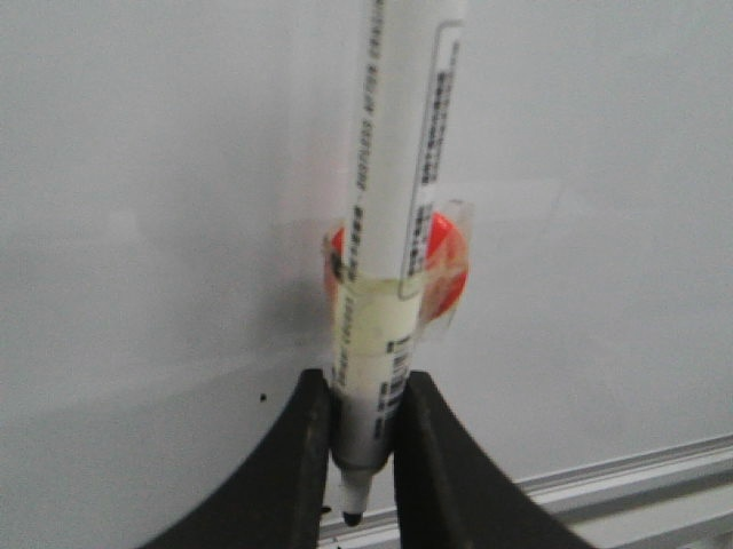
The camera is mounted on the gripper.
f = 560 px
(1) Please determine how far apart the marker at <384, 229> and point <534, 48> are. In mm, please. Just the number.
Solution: 59
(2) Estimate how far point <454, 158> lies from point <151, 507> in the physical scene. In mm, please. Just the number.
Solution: 121
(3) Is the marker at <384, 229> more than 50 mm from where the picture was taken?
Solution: Yep.
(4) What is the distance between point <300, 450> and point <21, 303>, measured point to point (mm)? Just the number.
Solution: 68
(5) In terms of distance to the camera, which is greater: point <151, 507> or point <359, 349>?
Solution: point <151, 507>
